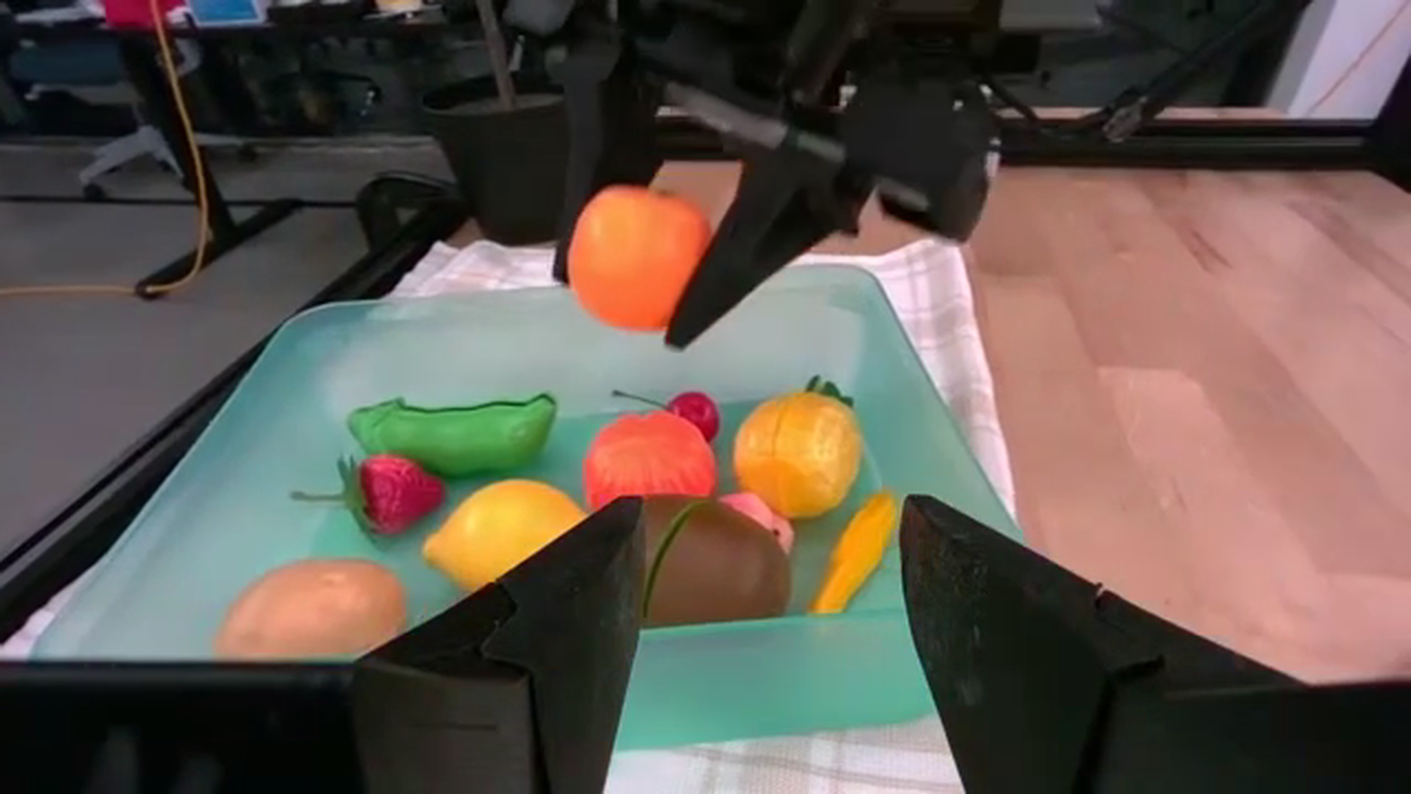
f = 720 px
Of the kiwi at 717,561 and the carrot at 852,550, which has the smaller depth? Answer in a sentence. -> Comparing the kiwi at 717,561 and the carrot at 852,550, the smaller distance from the camera belongs to the kiwi.
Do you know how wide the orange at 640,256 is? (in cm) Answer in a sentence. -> To grasp the orange at 640,256, the gripper must open about 4.3 centimetres.
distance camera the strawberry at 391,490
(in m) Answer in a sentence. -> The camera sees the strawberry at 391,490 at a depth of 0.277 metres.
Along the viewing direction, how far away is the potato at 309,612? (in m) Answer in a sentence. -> In camera coordinates, the potato at 309,612 has a depth of 0.214 metres.
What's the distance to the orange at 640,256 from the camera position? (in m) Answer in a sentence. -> From the lens, the orange at 640,256 is about 0.242 metres away.
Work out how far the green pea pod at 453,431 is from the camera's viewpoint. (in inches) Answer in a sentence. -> Looking through the camera, the green pea pod at 453,431 is about 11.8 inches away.
